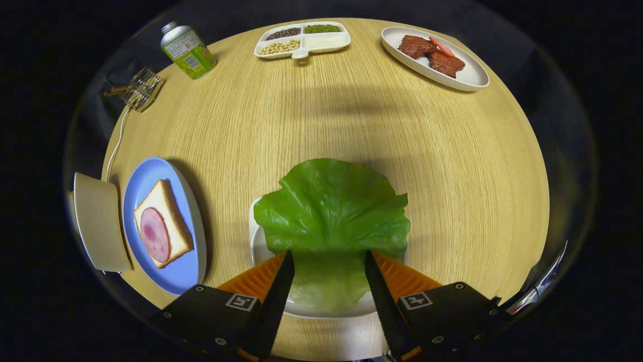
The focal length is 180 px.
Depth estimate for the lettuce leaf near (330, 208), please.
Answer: 13.8 centimetres
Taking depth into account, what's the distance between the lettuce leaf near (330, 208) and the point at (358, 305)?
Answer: 11.0 centimetres
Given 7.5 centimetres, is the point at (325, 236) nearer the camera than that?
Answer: no
